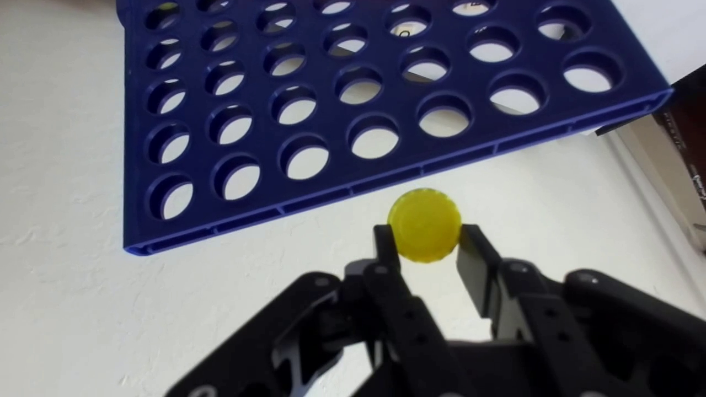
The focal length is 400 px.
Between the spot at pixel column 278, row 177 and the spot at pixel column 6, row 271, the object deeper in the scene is the spot at pixel column 6, row 271.
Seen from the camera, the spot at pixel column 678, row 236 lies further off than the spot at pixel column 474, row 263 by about 106.1 centimeters.
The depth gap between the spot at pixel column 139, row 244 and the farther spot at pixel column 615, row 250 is 66.1 centimeters.
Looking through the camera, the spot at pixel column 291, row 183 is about 19.0 centimeters away.
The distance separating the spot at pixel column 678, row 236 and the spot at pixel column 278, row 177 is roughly 142.9 centimeters.
